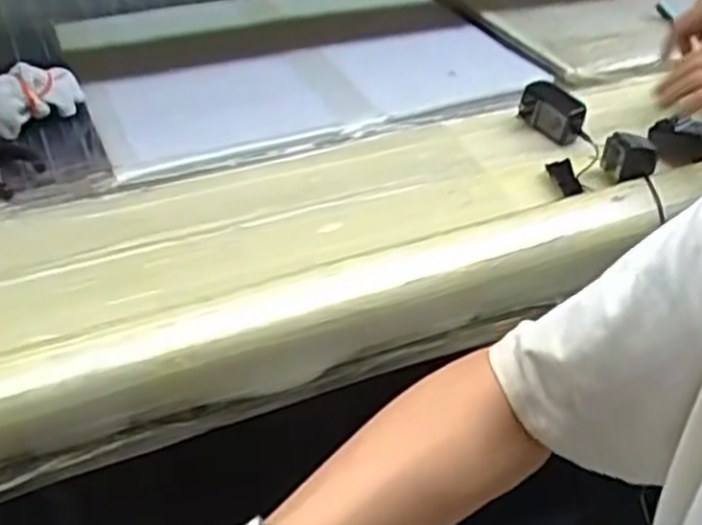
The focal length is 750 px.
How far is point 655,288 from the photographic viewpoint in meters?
0.354

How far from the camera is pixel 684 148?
726 mm

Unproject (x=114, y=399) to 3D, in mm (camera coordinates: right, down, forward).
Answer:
(-154, 89, 490)

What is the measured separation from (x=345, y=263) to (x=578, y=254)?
19.0 centimetres

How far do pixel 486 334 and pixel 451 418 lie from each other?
204 millimetres

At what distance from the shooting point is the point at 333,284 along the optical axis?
1.817 feet

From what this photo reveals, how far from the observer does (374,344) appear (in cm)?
55.8

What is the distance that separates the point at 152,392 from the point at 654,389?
12.24 inches

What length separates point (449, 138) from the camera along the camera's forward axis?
0.763m

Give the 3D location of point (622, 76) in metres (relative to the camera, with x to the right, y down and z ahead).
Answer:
(0.309, -0.212, 0.853)

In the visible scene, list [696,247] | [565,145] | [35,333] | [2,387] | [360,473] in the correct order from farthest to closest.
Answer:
[565,145] > [35,333] > [2,387] > [360,473] > [696,247]

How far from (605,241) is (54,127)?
1.803ft

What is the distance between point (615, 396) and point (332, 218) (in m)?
0.346

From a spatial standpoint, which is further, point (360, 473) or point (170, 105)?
point (170, 105)

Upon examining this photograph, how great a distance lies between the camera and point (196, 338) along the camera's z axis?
509mm

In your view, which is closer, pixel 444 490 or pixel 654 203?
pixel 444 490

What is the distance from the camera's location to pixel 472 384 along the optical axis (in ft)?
1.382

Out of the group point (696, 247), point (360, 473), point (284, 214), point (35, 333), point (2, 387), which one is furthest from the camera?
point (284, 214)

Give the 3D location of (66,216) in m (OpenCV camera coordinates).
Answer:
(-0.251, -0.041, 0.663)

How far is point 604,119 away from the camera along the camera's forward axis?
825 millimetres

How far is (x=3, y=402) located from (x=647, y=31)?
82.5cm

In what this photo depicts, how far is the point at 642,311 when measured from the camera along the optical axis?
36.2cm
